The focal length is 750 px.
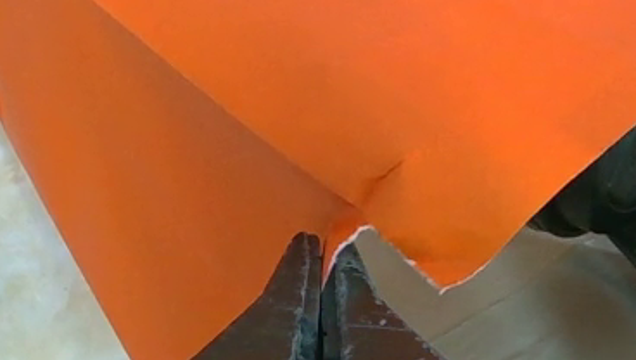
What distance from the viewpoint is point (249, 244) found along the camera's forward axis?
162 millimetres

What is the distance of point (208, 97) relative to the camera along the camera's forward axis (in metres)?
0.159

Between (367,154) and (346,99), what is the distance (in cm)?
1.5

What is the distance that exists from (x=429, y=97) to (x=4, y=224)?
25.5 centimetres

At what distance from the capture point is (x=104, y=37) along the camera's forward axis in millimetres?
192

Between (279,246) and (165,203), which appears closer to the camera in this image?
(279,246)

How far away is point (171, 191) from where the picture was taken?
0.187 metres

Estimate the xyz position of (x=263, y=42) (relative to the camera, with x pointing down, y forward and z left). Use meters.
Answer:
(-0.030, 0.163, 0.012)

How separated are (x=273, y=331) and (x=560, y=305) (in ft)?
0.539

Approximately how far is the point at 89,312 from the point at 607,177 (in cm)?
23.6

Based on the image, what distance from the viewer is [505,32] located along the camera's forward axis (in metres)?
0.151

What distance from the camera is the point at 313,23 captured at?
0.163 m

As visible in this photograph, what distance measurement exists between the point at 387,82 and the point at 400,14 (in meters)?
0.022

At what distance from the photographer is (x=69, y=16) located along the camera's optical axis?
0.207 metres

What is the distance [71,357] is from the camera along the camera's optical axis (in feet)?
1.108

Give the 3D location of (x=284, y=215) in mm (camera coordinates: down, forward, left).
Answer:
(7, 148, 7)

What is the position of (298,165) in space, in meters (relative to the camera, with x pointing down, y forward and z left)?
(-0.003, 0.140, 0.004)

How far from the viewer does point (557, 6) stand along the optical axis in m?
0.155

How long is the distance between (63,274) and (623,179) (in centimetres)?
24.4
